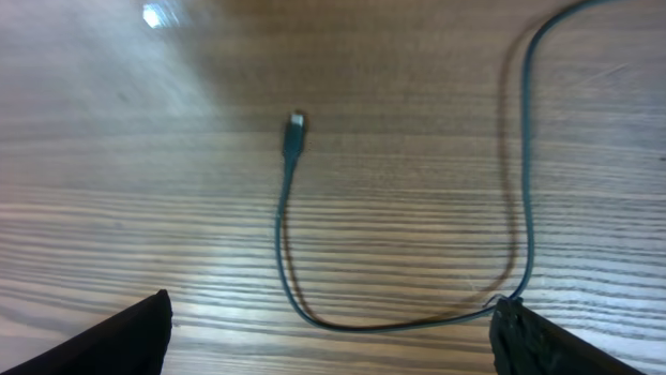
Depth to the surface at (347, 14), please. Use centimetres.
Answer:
About 21.5 centimetres
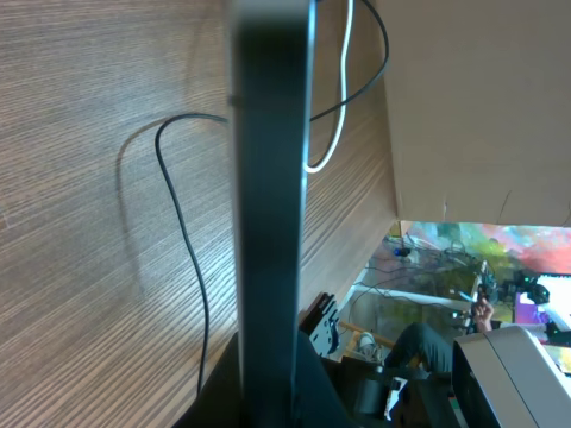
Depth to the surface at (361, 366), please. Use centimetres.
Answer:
About 49.1 centimetres
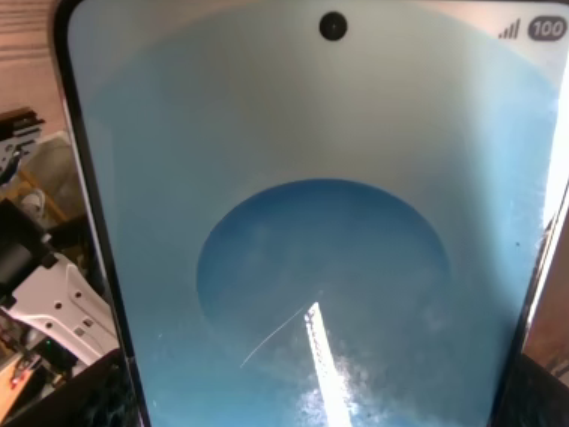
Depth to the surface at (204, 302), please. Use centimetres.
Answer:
About 7.8 centimetres
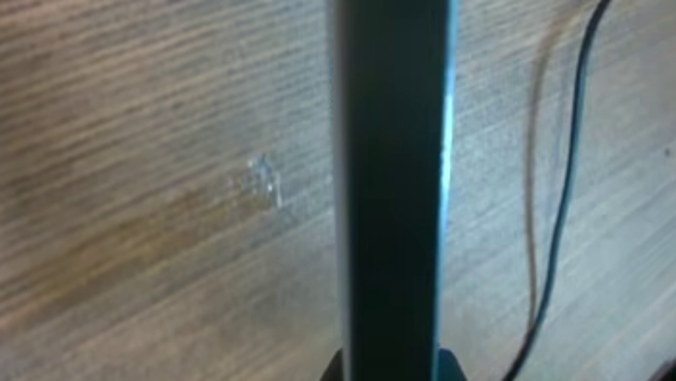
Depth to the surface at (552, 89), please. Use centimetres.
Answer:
About 23.7 centimetres
